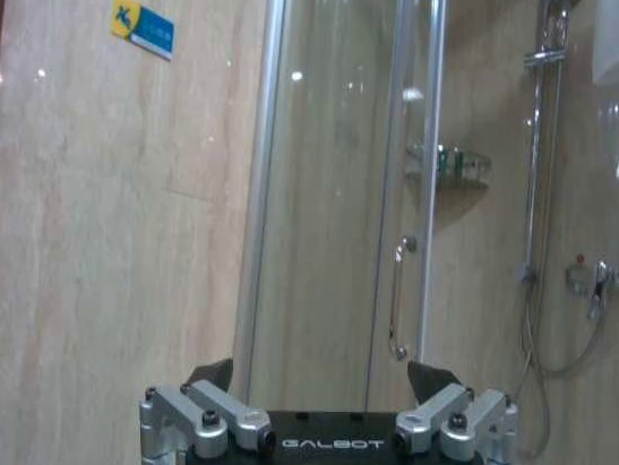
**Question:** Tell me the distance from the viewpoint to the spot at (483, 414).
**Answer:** 0.138 m

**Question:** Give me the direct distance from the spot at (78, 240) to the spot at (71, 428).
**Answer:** 0.255 m

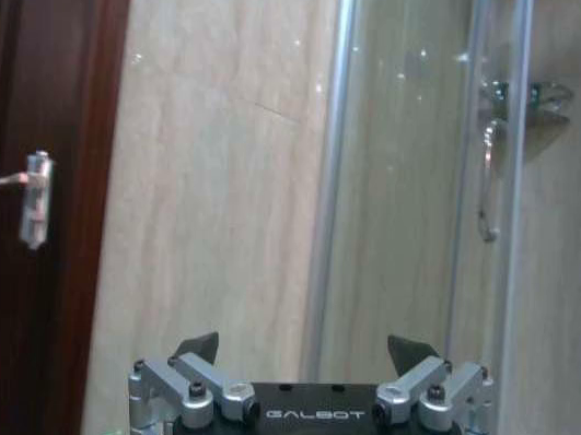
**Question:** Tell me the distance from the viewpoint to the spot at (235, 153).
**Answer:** 0.796 m

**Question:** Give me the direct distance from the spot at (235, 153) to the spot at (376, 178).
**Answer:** 0.318 m

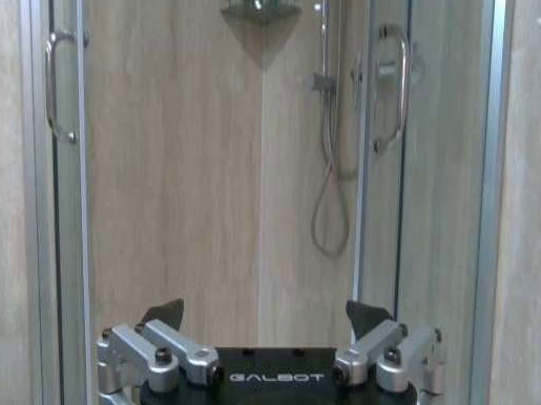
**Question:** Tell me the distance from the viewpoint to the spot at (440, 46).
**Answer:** 0.803 m

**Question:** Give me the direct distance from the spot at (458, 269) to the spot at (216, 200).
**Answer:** 0.790 m

